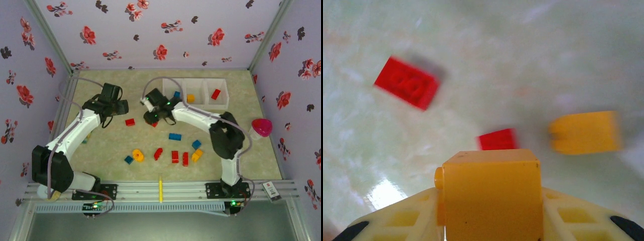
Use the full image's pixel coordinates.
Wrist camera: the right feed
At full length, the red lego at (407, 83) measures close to 0.051m.
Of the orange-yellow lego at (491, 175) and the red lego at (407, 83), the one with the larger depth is the red lego.
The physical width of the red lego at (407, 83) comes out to 0.032m.
